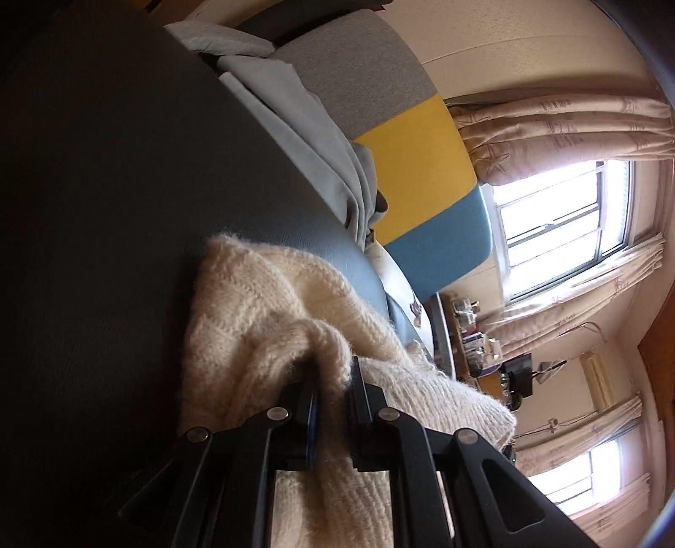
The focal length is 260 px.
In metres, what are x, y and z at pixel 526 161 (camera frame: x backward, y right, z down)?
(-0.688, 0.752, -0.507)

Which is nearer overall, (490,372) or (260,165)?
(260,165)

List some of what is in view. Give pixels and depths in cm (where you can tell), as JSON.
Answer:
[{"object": "fluffy cream knitted sweater", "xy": [253, 312], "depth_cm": 10.8}, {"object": "dark grained worktop", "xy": [106, 211]}]

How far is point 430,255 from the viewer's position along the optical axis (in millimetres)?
945

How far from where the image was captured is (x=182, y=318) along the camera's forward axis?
95mm

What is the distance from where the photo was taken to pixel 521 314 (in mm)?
1426

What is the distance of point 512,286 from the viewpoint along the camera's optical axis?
1487 mm

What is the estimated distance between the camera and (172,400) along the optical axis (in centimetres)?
7.7

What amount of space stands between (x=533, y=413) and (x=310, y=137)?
331.2 centimetres

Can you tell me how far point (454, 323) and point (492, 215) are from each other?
2.107ft

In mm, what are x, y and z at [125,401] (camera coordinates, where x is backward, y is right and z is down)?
(-60, -70, 37)

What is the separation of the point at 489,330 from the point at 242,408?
6.157ft

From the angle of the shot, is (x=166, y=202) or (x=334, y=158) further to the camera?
(x=334, y=158)

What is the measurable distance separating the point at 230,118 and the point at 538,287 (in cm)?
202.8

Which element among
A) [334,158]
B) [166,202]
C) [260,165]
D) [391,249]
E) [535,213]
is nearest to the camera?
[166,202]

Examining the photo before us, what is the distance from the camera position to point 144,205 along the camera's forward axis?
9.1 centimetres

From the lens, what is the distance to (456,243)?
36.42 inches

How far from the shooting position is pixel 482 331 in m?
1.606
